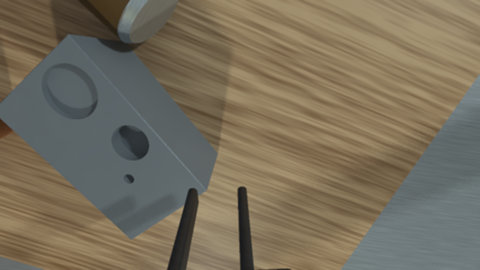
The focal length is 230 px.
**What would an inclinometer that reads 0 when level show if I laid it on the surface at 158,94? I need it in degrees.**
90

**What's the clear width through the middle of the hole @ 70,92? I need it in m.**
0.032

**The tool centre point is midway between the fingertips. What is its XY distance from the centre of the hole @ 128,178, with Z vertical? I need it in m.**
0.062

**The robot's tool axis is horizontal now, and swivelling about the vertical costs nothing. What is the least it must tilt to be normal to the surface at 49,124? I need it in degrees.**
90

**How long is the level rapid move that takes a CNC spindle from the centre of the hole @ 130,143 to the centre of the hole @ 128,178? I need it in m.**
0.025

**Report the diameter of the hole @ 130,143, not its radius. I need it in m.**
0.023

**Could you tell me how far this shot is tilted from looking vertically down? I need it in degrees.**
19

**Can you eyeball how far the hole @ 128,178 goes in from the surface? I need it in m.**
0.004

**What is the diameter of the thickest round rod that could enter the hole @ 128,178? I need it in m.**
0.007

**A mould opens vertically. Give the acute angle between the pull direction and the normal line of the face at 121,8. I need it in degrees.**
14

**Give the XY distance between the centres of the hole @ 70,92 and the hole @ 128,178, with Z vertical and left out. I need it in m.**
0.061

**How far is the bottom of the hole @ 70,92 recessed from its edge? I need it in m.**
0.004

